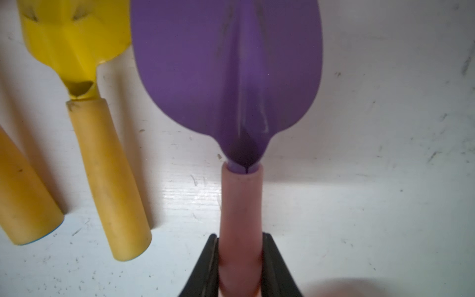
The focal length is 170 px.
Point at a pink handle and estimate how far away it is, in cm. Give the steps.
Pixel: (240, 277)
Edges: (220, 230), (261, 231)
Apparent span = sqrt((261 - 220)**2 + (231 - 230)**2) = 41 px
Real span ~ 1.8 cm
Distance = focal length * real span / apparent span = 170 * 1.8 / 41 = 7.5 cm
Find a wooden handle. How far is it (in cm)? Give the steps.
Pixel: (112, 185)
Edges: (85, 100), (135, 256)
Apparent span = sqrt((135 - 85)**2 + (256 - 100)**2) = 164 px
Real span ~ 9.6 cm
Distance = focal length * real span / apparent span = 170 * 9.6 / 164 = 10.0 cm
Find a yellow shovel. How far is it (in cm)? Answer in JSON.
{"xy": [76, 33], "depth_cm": 7.7}
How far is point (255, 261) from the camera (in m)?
0.075
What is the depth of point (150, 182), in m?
0.123
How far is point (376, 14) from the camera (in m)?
0.099
